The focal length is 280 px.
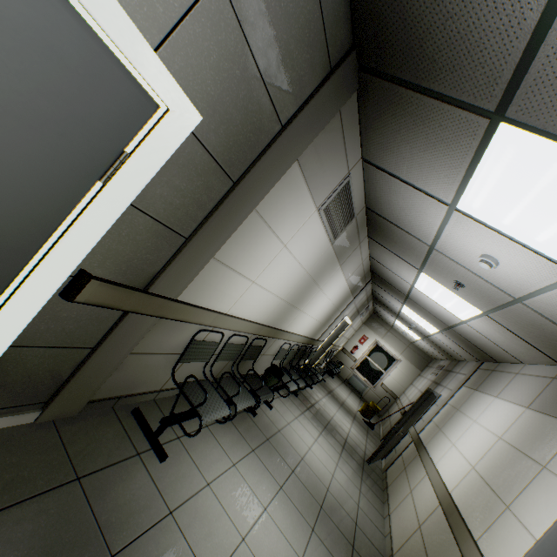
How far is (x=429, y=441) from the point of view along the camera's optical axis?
5289mm

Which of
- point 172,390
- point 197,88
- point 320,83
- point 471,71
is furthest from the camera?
point 172,390

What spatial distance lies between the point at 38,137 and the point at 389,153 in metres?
2.42

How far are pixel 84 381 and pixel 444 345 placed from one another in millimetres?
8093

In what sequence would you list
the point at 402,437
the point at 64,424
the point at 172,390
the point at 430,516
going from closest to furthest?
the point at 64,424 < the point at 172,390 < the point at 430,516 < the point at 402,437

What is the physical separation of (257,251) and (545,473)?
10.7 ft

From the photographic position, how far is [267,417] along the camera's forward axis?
443 cm

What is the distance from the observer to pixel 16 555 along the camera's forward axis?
134cm

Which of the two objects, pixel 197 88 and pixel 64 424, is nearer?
pixel 197 88

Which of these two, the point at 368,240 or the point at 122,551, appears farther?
the point at 368,240

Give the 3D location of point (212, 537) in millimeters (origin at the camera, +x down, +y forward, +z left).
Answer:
(1979, 2129, 502)

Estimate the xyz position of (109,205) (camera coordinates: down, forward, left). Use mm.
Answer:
(-350, 1340, 814)

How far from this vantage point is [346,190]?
3.04 metres

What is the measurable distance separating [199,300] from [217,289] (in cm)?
18

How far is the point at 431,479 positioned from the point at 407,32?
516 centimetres

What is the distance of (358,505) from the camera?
4.18m

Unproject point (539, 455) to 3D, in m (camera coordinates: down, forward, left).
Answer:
(1.72, 2.71, -2.54)

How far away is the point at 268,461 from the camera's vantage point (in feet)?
11.3

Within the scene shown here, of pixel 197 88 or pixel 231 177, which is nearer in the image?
pixel 197 88

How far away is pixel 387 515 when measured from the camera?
4406 mm

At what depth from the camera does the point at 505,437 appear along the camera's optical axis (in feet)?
11.1

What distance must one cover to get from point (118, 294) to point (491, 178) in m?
2.55

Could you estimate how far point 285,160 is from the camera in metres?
2.01
